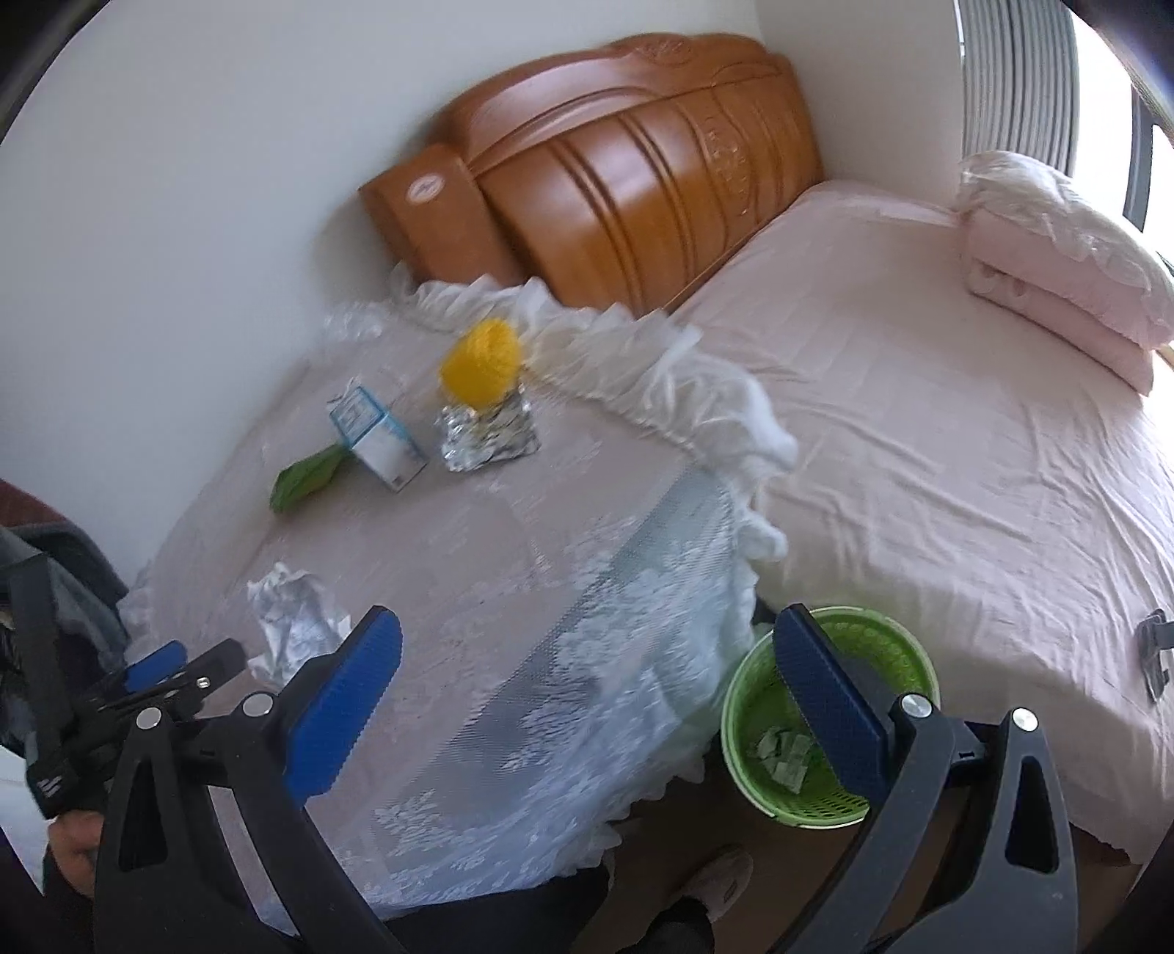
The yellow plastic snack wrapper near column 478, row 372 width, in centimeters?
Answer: 7.6 cm
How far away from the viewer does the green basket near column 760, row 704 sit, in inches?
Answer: 24.4 in
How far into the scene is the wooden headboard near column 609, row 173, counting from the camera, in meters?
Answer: 0.660 m
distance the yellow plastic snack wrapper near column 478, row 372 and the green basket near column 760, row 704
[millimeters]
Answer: 631 mm
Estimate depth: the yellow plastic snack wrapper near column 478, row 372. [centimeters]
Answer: 36.1 cm
